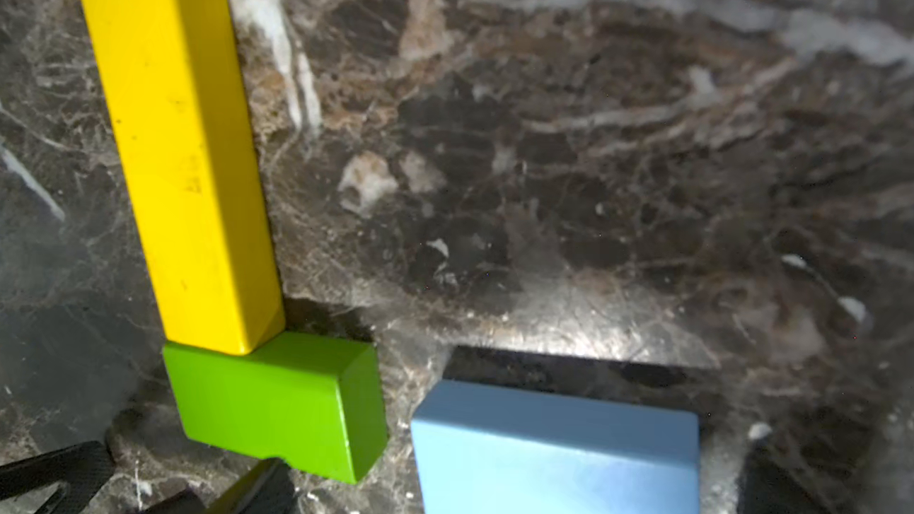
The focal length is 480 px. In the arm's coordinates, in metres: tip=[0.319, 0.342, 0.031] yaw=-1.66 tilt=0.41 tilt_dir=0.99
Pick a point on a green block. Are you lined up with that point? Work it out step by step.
Green block: pixel (289, 401)
Spot straight below the gripper: (518, 464)
Error right in the image ≈ -0.059 m
Error up in the image ≈ -0.001 m
Image right, in the arm's axes = (cos(yaw), sin(yaw)) = (cos(-1.66), sin(-1.66)) = (-0.089, -0.996)
Image up, in the arm's axes = (-sin(yaw), cos(yaw)) = (0.996, -0.089)
Move = error right * image right + error up * image up = -0.059 * (-0.089, -0.996) + (-0.001) * (0.996, -0.089) = (0.004, 0.059) m
Target = tip + move = (0.319, 0.342) + (0.004, 0.059) = (0.323, 0.401) m
Length of the move = sqrt(0.004^2 + 0.059^2) = 0.059 m
Lined up (within 0.02 m)? 0.059 >= 0.02, so no
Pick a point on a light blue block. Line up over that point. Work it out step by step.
Light blue block: pixel (553, 476)
Spot straight below the gripper: (518, 464)
Error right in the image ≈ 0.007 m
Error up in the image ≈ -0.001 m
Image right, in the arm's axes = (cos(yaw), sin(yaw)) = (cos(-1.66), sin(-1.66)) = (-0.089, -0.996)
Image up, in the arm's axes = (-sin(yaw), cos(yaw)) = (0.996, -0.089)
Move = error right * image right + error up * image up = 0.007 * (-0.089, -0.996) + (-0.001) * (0.996, -0.089) = (-0.002, -0.007) m
Target = tip + move = (0.319, 0.342) + (-0.002, -0.007) = (0.317, 0.335) m
Length of the move = sqrt((-0.002)^2 + (-0.007)^2) = 0.007 m
Lined up before moving (within 0.02 m)? 0.007 < 0.02, so yes
